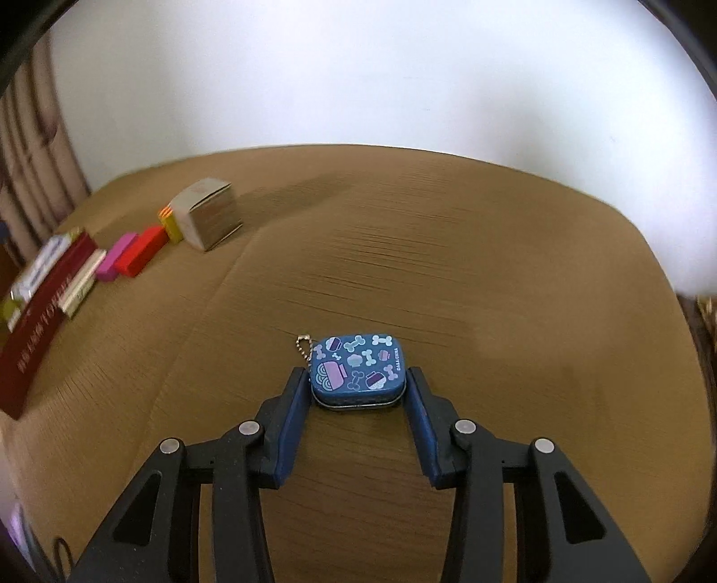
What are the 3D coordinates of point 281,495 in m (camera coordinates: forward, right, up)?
(0.101, -0.035, -0.087)

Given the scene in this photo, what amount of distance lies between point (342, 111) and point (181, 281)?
0.37m

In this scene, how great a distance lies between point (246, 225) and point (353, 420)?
0.607ft

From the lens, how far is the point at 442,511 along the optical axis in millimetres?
97

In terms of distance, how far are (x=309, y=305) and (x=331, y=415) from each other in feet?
0.23

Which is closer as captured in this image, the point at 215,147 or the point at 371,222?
the point at 371,222

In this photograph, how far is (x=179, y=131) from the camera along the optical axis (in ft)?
1.34

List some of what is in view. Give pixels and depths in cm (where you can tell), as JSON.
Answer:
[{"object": "brown table", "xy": [493, 269]}, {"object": "red tray", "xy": [41, 319]}, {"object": "small blue tin", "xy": [359, 370], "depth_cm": 10.4}]

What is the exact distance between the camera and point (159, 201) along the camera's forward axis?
321 mm

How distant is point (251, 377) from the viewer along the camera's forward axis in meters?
0.14

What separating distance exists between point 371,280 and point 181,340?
13.3cm

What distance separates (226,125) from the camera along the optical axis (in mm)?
403

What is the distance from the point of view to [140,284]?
18.7 centimetres

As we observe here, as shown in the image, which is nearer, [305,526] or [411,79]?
[305,526]

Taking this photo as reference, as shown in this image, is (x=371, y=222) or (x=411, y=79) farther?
(x=411, y=79)

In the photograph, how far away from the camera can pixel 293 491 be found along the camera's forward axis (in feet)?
0.34

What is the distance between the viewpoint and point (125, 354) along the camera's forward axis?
14.1cm

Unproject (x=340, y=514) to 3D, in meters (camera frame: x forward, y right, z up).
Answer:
(0.098, -0.008, -0.094)
